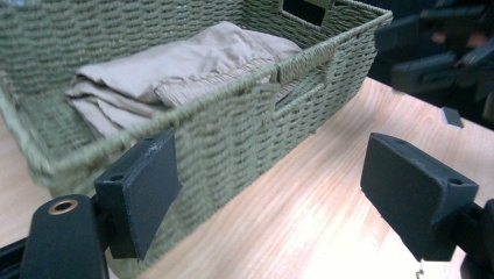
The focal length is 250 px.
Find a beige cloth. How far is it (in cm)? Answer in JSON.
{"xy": [124, 88], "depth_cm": 26.4}
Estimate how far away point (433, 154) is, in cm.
31.1
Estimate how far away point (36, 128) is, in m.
0.263
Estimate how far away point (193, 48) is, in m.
0.372
